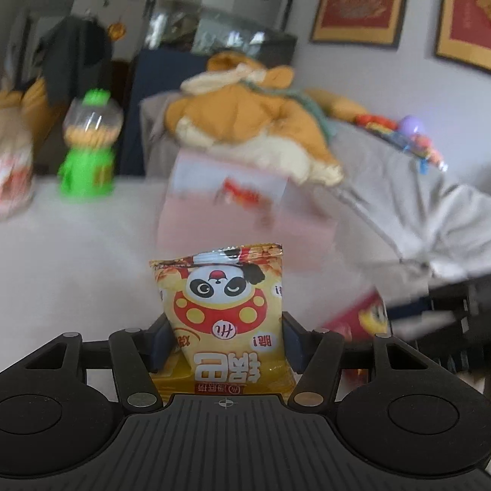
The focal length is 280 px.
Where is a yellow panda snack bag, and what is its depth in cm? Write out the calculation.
Location: (223, 299)
Opposite edges: (174, 330), (281, 320)
Size in pixels = sqrt((281 - 174)^2 + (330 - 320)^2) = 107 px
Real size ≈ 4.9 cm
Depth = focal length * real size / size in pixels = 280 * 4.9 / 107 = 12.8 cm
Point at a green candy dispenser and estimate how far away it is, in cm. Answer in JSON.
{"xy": [92, 125], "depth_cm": 32.8}
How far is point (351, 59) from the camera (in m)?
1.193
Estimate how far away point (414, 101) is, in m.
0.932
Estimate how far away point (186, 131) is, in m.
1.040
